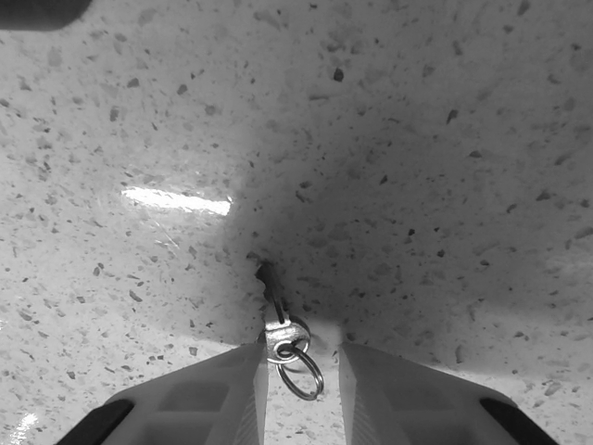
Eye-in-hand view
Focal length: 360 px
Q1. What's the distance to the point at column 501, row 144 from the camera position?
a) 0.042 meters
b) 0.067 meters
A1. b

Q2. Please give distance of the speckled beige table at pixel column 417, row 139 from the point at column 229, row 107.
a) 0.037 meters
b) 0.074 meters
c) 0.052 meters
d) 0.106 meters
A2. a

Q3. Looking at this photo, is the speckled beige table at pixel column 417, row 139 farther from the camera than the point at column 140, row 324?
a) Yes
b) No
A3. b

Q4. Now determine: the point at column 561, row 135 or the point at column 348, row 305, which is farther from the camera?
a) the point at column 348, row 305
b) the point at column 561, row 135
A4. a

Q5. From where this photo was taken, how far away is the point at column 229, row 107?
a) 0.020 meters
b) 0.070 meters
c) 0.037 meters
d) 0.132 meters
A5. b

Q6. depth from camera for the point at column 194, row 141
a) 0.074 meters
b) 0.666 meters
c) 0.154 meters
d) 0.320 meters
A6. a

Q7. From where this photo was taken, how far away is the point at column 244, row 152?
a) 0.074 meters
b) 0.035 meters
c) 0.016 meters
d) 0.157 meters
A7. a

